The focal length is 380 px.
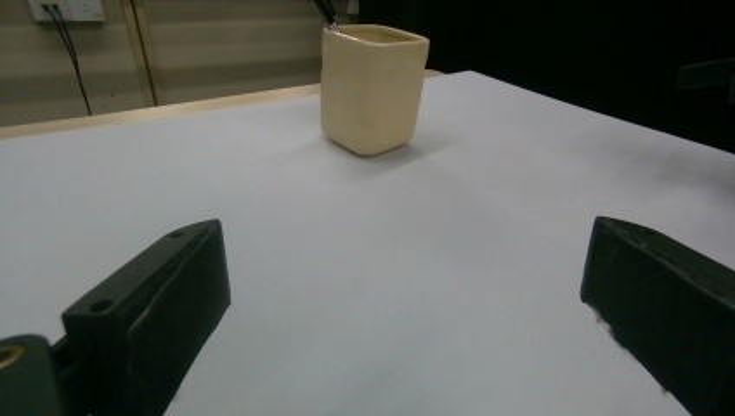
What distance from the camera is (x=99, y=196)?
28.7 cm

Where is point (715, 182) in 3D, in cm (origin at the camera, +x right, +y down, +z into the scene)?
(38.2, -2.8, 41.2)

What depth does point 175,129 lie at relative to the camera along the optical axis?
1.302 ft

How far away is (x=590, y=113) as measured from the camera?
22.73 inches

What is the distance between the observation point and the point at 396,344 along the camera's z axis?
0.204m

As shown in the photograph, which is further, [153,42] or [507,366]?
[153,42]

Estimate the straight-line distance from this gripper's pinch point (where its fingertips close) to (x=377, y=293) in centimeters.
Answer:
12.8

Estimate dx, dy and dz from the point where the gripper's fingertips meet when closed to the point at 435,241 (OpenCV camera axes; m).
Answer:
(0.041, 0.018, 0.168)

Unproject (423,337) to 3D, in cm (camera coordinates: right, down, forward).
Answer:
(3.1, 7.2, 20.9)

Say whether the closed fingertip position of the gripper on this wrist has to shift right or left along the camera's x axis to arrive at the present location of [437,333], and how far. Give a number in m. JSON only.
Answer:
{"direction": "right", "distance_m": 0.030}

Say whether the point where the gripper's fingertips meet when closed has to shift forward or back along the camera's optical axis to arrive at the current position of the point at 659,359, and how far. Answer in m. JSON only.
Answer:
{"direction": "back", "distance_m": 0.045}

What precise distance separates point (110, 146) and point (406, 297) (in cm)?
31.5

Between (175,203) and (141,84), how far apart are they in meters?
1.272

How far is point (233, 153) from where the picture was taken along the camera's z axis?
0.365 metres

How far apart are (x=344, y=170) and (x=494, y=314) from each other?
0.192 metres

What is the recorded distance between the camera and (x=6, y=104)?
3.576 ft

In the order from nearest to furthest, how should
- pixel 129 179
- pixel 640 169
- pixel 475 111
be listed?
pixel 129 179 < pixel 640 169 < pixel 475 111

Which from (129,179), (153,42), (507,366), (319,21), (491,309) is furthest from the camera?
(319,21)

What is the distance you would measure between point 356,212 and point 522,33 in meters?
0.985

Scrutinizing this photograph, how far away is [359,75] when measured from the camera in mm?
334

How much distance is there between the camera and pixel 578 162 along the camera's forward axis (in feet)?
1.397

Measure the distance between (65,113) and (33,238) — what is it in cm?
124.8

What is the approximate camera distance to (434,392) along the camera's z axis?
0.182 metres

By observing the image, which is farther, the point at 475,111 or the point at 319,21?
the point at 319,21

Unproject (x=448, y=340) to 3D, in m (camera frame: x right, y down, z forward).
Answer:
(0.044, 0.074, 0.209)

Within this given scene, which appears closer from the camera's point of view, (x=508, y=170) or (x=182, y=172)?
(x=182, y=172)

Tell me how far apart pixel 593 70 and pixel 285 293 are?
0.966 metres
